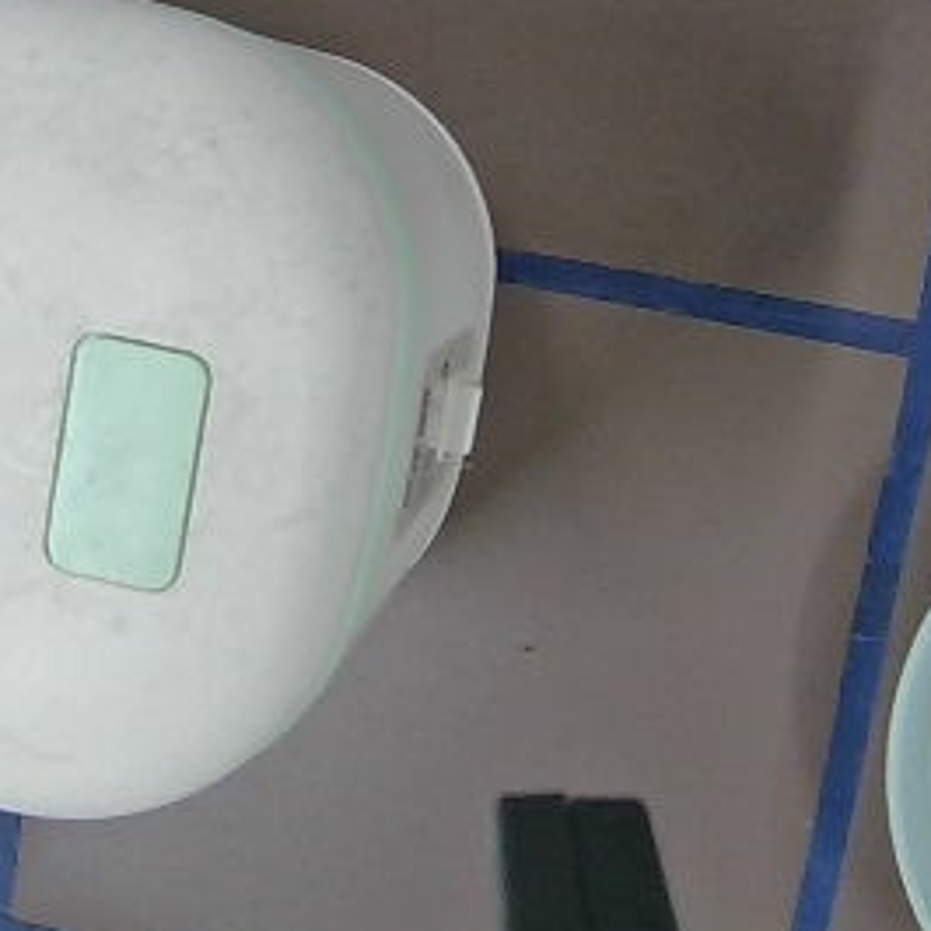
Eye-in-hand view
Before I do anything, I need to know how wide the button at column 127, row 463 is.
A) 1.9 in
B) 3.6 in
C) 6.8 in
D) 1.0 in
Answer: D
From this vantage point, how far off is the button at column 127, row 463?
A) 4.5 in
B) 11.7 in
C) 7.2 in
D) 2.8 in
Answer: B
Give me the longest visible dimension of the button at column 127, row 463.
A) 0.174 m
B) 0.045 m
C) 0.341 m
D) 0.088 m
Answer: B
